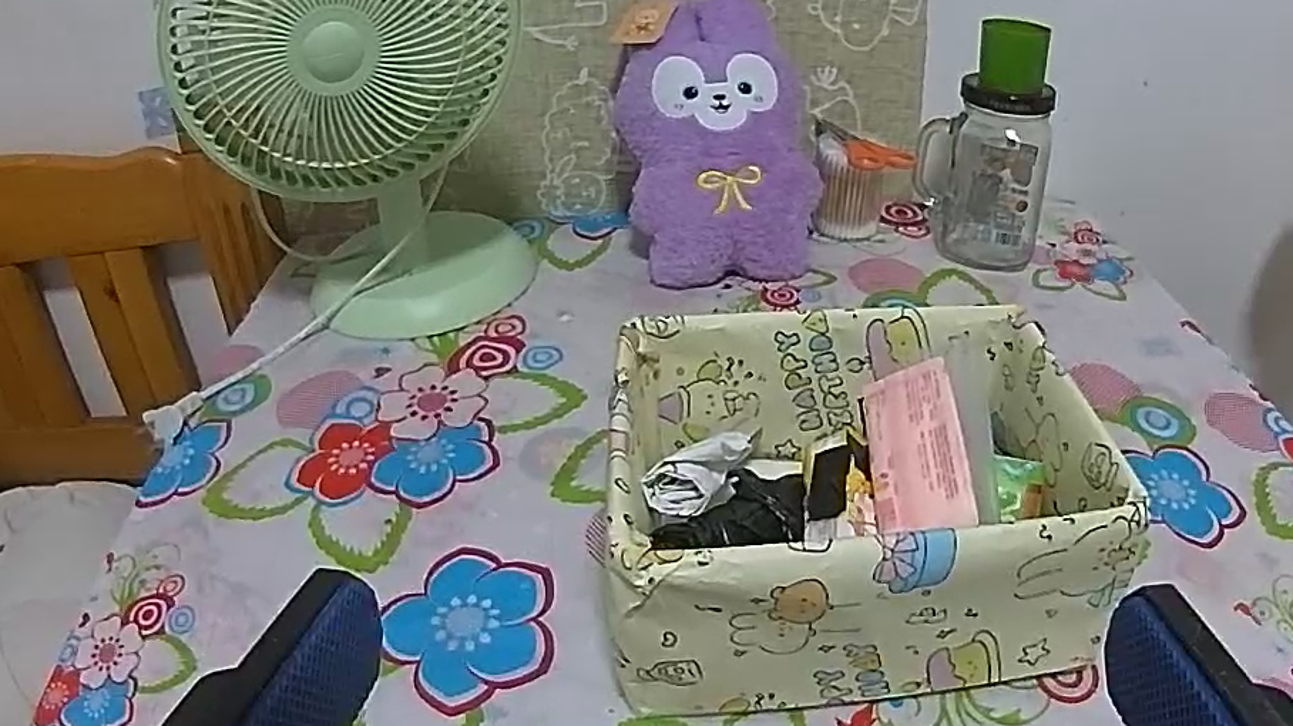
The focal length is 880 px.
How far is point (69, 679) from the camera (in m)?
0.300
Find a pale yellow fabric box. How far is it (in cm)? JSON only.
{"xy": [877, 585], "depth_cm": 27.7}
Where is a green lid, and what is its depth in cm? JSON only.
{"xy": [1016, 54], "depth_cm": 57.7}
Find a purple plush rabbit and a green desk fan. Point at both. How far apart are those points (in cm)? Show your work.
Purple plush rabbit: at (719, 158), depth ≈ 59.9 cm
Green desk fan: at (351, 87), depth ≈ 43.4 cm
Offset across the image ≈ 20.0 cm
Depth offset = 59.9 - 43.4 = 16.5 cm
Total distance = √(offset across the image² + depth offset²) = √(20.0² + 16.5²) = 25.9 cm
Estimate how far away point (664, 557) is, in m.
0.268
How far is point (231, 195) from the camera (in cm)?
62.6
